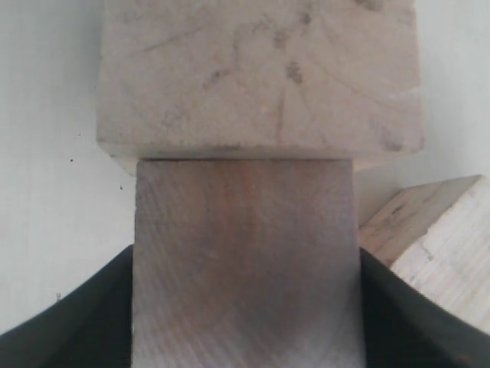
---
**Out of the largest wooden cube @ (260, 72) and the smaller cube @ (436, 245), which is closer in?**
the largest wooden cube

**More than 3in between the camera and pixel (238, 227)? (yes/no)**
yes

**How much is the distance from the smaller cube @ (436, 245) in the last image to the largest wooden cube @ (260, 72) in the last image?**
3.4in

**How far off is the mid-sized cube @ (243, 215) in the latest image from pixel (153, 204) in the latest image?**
0.9in

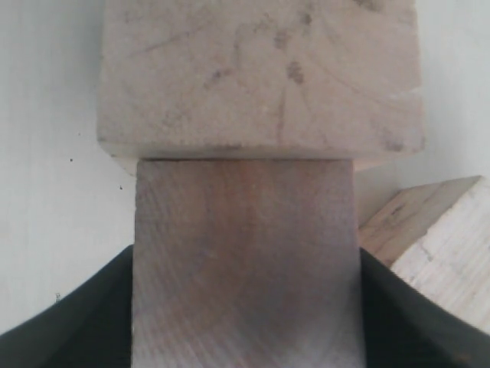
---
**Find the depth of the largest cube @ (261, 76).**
3.7in

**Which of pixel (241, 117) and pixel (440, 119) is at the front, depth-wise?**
pixel (241, 117)

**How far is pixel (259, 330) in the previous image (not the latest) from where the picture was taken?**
3.6in

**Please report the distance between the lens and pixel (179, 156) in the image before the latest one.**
3.7in

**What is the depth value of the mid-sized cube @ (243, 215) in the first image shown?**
3.8in

